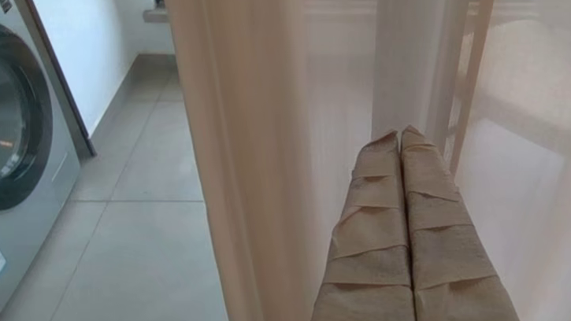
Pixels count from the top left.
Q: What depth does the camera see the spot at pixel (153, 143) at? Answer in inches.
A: It's roughly 74.2 in from the lens.
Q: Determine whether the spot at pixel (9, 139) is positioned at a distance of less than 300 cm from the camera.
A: yes
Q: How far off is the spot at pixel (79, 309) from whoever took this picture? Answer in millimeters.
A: Around 1419 mm.
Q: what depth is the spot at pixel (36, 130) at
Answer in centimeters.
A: Roughly 148.8 cm.
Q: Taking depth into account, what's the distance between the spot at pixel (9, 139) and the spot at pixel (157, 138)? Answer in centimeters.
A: ~55.8 cm
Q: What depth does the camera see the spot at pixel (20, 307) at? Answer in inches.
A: Depth: 56.7 in.
